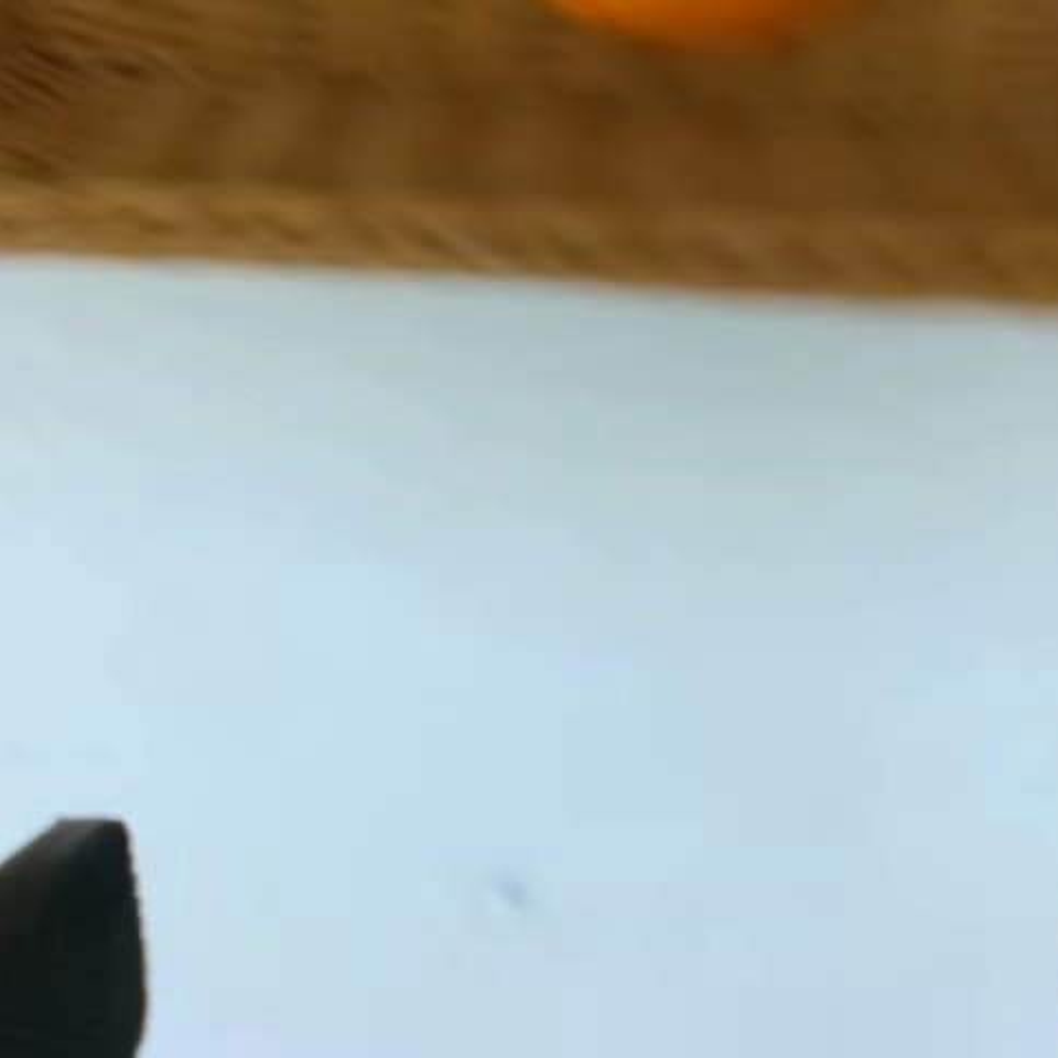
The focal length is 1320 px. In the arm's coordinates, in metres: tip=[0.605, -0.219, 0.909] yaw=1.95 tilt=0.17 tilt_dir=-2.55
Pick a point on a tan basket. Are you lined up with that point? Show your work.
Tan basket: pixel (990, 148)
Spot straight below the gripper: (604, 491)
Offset right in the picture: about 0.071 m
Offset up in the picture: about 0.071 m
Picture right, in the arm's axes = (cos(yaw), sin(yaw)) = (cos(1.95), sin(1.95)) = (-0.370, 0.929)
Picture up, in the arm's axes = (-sin(yaw), cos(yaw)) = (-0.929, -0.370)
Move = offset right * picture right + offset up * picture up = 0.071 * (-0.370, 0.929) + 0.071 * (-0.929, -0.370) = (-0.092, 0.040) m
Goal = tip + move = (0.605, -0.219) + (-0.092, 0.040) = (0.513, -0.179) m
Length of the move = sqrt((-0.092)^2 + 0.040^2) = 0.100 m
Lined up (within 0.02 m)? 0.100 >= 0.02, so no
